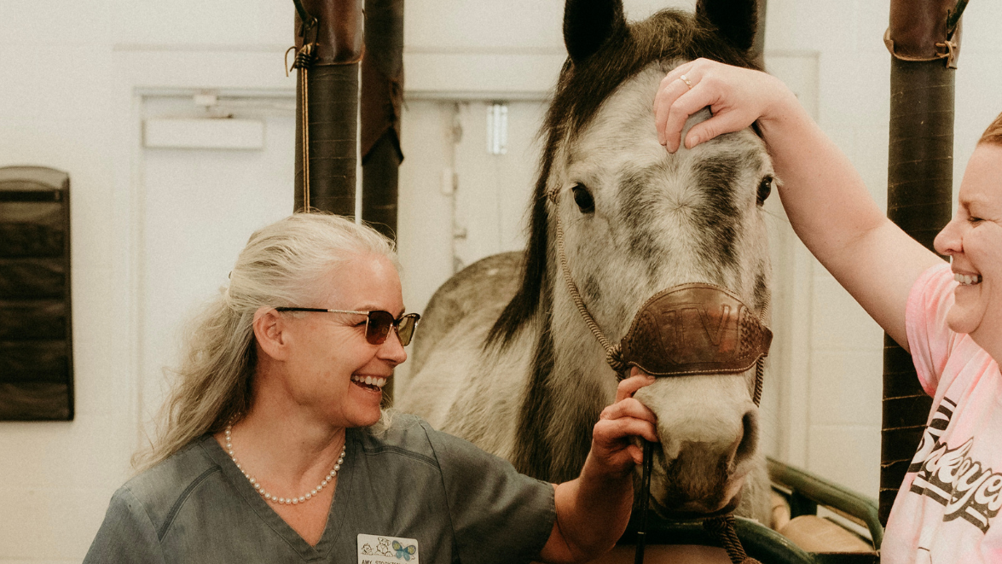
From the lens, the black wall-mounted chart holder at (22, 293) is about 2.51 meters away.
The distance from the camera to the dark sunglasses at (374, 323) is 1.17 meters.
The distance from the camera to the surface at (798, 358) comes out to 2.54 meters.
Seen from the camera, the surface at (176, 193) lies at a depth of 2.60 meters.
The depth at the surface at (103, 55) is 2.54 meters.
The z-distance from the camera to the surface at (161, 36) is 2.54 meters.
